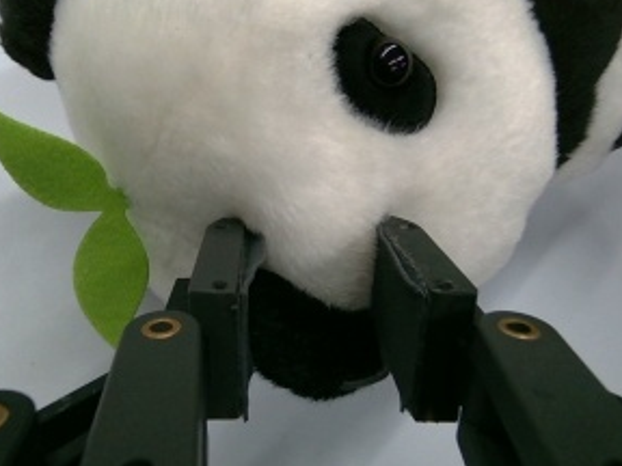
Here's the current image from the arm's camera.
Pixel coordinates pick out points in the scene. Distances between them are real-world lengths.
What distance is there between point 266,229 and point 143,225?
Answer:
Just about 3.8 cm.
How far apart, point to point, are point 104,244 and point 407,9?
Answer:
Best guess: 8.7 cm.
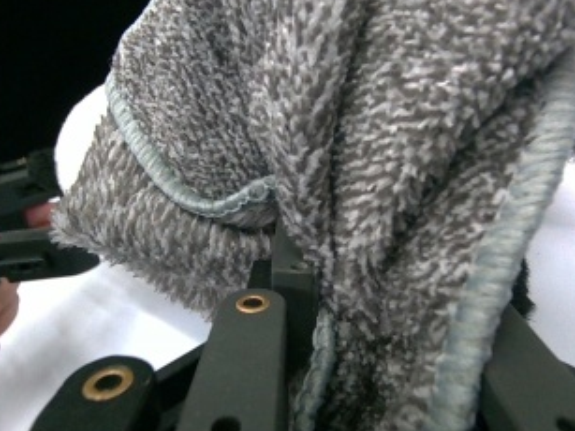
What distance is there between point 444,154 and point 399,132?
Answer:
Just about 0.8 cm.
How far apart, point to point, are point 223,100 and point 197,70?
Answer:
Best guess: 1.0 cm.
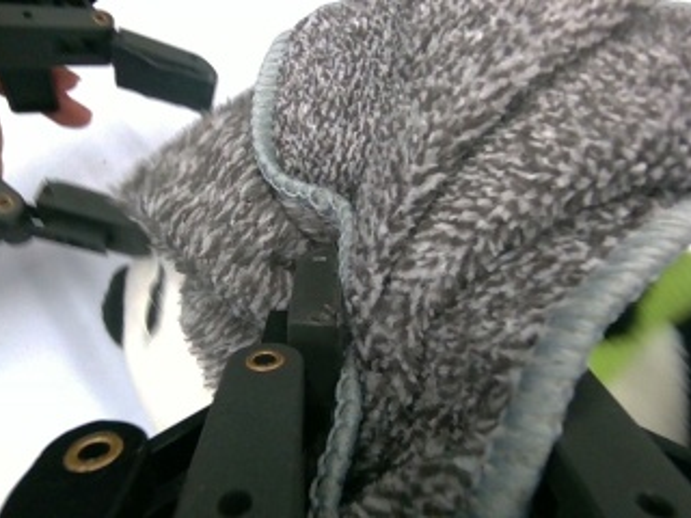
What distance is there between point 581,393 and point 415,350?
Answer:
Just about 2.5 cm.
How far apart, point to point, are point 478,251 and point 510,219?
Answer:
Best guess: 0.6 cm.
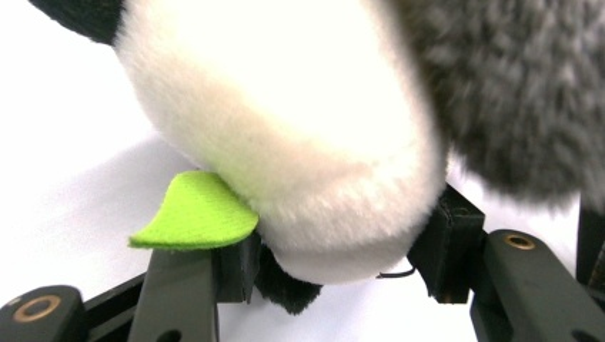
What distance is there between point 169,121 and point 281,297?
Answer:
Just about 7.9 cm.
How far apart, point to point, are point 568,20 and point 361,201?
Answer:
Best guess: 5.7 cm.
